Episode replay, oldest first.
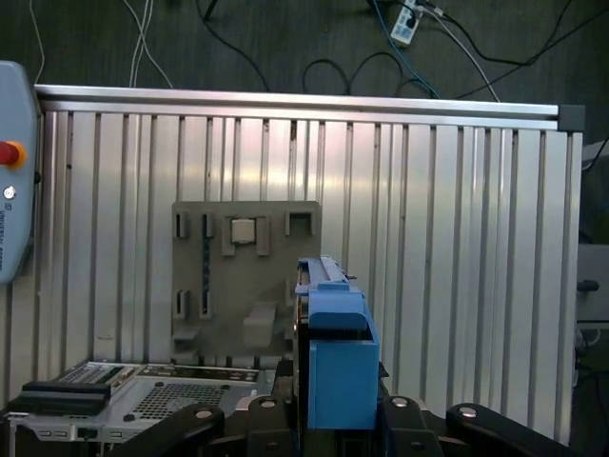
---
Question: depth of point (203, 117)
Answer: 53.9 centimeters, roughly.

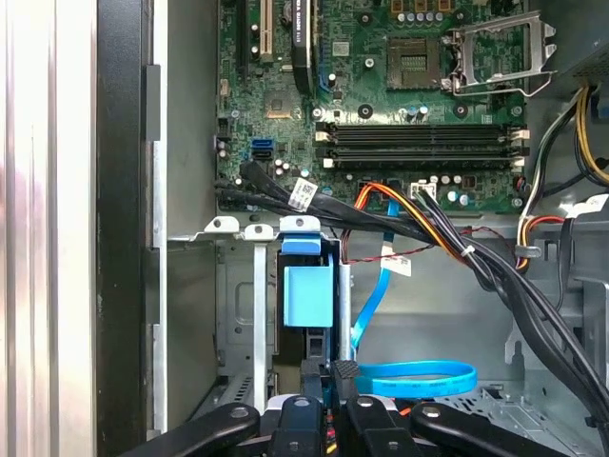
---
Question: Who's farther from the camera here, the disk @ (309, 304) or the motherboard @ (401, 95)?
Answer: I think the motherboard.

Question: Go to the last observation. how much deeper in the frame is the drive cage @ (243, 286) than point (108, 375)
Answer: The drive cage @ (243, 286) is 17.1 centimeters farther back.

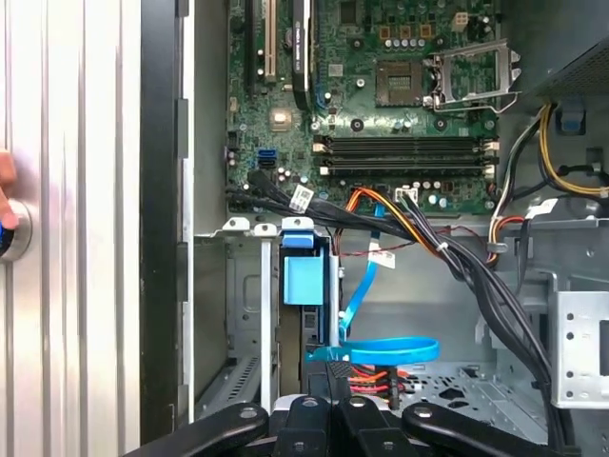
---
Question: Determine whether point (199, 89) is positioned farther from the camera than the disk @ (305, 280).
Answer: Yes.

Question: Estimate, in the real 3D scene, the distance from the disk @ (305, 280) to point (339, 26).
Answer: It's about 25.9 centimeters.

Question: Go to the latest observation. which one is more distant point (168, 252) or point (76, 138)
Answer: Point (76, 138) is further away.

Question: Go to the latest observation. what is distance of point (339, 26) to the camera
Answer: That's 34.6 centimeters.

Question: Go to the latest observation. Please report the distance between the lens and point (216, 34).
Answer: 31.7 centimeters.

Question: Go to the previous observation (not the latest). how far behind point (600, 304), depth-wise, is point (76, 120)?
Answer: I'd say 8.3 centimeters.

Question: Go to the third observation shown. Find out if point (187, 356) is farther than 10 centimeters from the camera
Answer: Yes.

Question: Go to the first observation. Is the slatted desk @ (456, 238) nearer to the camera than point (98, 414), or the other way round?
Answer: Looks like point (98, 414).

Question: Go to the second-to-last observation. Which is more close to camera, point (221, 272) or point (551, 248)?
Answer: point (551, 248)

